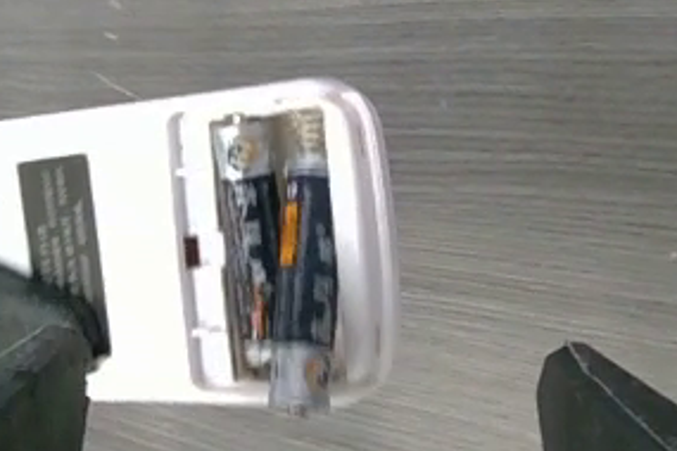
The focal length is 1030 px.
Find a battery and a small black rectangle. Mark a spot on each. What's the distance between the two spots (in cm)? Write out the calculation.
Battery: at (307, 267), depth ≈ 16.8 cm
Small black rectangle: at (55, 191), depth ≈ 18.7 cm
Difference in the image plane ≈ 4.8 cm
Depth difference = 18.7 − 16.8 = 1.9 cm
Total distance = √(difference in the image plane² + depth difference²) = √(4.8² + 1.9²) = 5.2 cm
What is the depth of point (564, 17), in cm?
33.6
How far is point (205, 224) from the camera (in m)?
0.174
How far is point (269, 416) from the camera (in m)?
0.413
